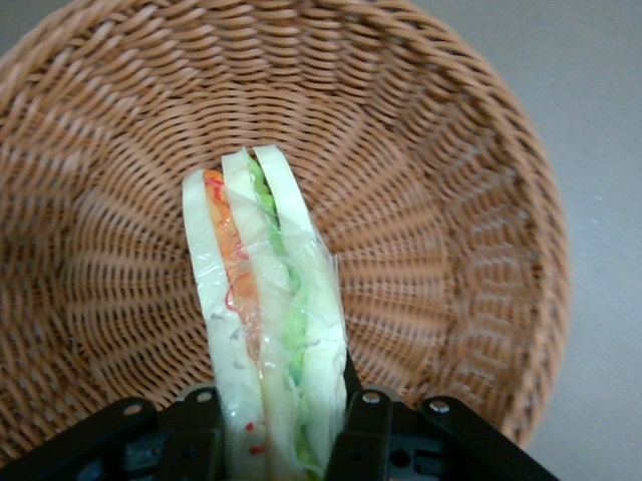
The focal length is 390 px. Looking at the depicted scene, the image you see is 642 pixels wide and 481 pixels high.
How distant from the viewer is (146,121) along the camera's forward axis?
0.21m

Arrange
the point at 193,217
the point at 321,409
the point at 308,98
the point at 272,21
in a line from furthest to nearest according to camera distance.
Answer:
the point at 308,98, the point at 272,21, the point at 193,217, the point at 321,409

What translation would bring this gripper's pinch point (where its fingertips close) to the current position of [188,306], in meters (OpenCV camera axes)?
(-0.063, -0.019, 0.052)

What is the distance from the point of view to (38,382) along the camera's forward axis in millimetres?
197

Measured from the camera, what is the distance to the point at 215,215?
0.489ft

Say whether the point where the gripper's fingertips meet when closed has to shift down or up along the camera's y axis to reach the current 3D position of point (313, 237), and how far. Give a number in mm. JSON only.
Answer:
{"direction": "up", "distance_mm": 55}

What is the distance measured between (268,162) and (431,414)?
113 mm

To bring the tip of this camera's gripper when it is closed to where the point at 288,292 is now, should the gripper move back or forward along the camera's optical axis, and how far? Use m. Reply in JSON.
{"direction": "back", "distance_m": 0.028}

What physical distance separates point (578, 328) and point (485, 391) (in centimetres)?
9.4

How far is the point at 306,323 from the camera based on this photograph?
131 mm

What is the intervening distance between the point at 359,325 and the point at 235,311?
10.3 cm

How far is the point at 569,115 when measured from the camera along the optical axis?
0.24 m

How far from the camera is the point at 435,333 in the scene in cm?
22.1

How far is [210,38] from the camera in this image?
189mm

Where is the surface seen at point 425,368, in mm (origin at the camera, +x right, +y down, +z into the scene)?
(58, 70, 222)

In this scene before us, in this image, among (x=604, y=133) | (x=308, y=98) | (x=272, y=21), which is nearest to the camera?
(x=272, y=21)

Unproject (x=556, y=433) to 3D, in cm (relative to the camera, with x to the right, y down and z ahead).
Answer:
(14.6, 11.8, 24.3)

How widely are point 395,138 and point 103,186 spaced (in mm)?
162

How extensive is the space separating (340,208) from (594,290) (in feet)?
0.55

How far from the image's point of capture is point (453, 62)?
0.17 metres

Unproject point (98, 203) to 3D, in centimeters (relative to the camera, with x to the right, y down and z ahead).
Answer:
(-12.2, -2.3, 21.0)

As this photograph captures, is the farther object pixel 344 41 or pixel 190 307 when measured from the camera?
pixel 190 307

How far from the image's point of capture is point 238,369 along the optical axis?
12.3cm

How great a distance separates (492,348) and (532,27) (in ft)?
0.63

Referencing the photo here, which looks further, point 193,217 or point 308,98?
point 308,98

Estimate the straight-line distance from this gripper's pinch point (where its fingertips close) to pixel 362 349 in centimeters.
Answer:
6.5

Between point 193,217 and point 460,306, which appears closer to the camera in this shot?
point 193,217
